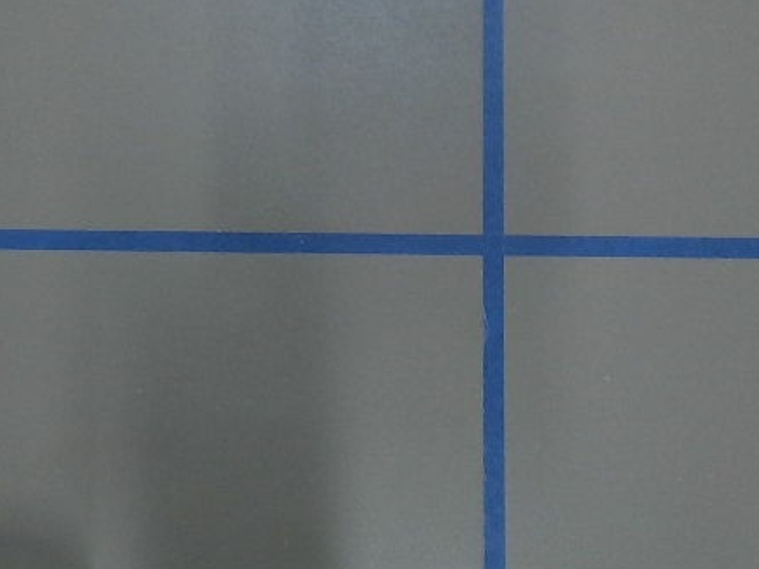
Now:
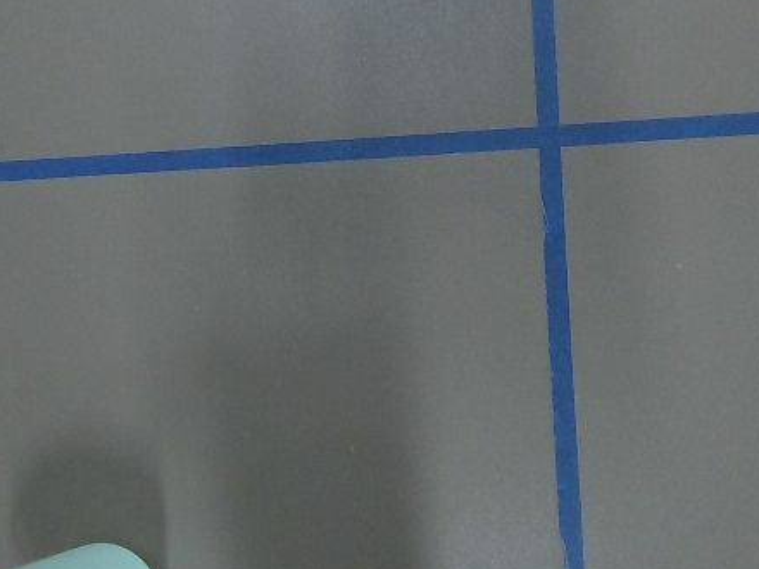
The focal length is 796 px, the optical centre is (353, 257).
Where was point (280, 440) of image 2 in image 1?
[213, 529]
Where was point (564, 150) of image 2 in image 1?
[507, 260]
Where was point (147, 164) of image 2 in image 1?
[97, 243]
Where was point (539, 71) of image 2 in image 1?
[487, 181]
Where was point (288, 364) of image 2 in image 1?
[227, 453]
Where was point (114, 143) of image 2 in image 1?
[65, 220]
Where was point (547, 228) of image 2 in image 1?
[487, 333]
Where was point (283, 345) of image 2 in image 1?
[223, 433]
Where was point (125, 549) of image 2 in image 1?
out of view
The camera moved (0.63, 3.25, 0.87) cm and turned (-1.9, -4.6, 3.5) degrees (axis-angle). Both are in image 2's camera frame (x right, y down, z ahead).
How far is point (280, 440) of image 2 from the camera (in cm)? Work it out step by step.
Match in image 1: (213, 529)
Lens distortion: small
Without the rotation = (213, 529) rotated by (1.9, 4.6, -3.5) degrees = (295, 503)
Disparity in y = 503 − 440 = 63 px
Pixels from centre = 503 − 257 = 246 px
Depth = (focal length × move down − pixels from centre × move ahead) ÷ disparity = (796 × 3.25 − 246 × 0.87) ÷ 63 = (2587 − 214.02) ÷ 63 = 2372.98 ÷ 63 = 37.7 cm
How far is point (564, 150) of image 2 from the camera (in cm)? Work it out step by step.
Match in image 1: (507, 260)
Lens distortion: small
Without the rotation = (507, 260) rotated by (1.9, 4.6, -3.5) degrees = (574, 222)
Disparity in y = 222 − 150 = 72 px
Pixels from centre = 222 − 257 = -35 px
Depth = (focal length × move down − pixels from centre × move ahead) ÷ disparity = (796 × 3.25 − (-35) × 0.87) ÷ 72 = (2587 − (-30.45)) ÷ 72 = 2617.45 ÷ 72 = 36.4 cm
